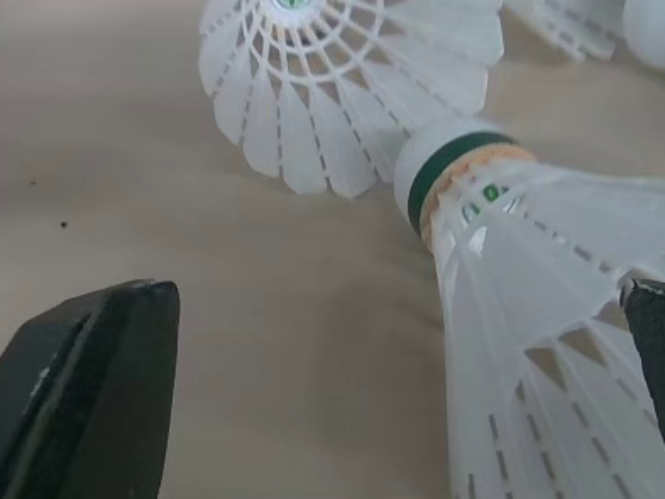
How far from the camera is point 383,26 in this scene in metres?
0.153

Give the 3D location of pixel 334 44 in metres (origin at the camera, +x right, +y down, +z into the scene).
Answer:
(0.000, -0.048, 0.152)

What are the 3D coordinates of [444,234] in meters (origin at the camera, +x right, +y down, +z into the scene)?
(0.020, -0.003, 0.120)

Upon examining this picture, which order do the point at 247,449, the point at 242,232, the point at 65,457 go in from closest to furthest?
the point at 65,457
the point at 247,449
the point at 242,232

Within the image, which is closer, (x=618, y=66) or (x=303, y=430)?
(x=303, y=430)

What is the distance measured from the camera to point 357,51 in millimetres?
153

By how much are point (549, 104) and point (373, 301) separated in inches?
2.62

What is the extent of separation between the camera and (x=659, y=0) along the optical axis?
15.1 cm

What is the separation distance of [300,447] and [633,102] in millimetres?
106

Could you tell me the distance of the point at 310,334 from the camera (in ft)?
0.404

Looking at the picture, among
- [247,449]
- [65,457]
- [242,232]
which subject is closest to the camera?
[65,457]

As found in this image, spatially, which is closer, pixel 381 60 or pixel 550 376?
pixel 550 376

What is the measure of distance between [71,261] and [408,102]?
8.5cm

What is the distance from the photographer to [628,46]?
0.156 m

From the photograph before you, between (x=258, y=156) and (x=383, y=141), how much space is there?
0.029m

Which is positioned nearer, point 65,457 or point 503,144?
point 65,457

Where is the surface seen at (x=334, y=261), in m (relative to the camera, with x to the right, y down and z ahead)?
(0.000, 0.002, 0.135)

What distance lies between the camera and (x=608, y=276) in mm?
95

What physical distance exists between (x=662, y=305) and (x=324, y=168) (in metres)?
0.084

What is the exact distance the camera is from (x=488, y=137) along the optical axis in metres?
0.132

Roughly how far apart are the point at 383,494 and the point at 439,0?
0.108 meters

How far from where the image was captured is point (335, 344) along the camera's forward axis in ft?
0.398

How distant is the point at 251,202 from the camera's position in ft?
0.490
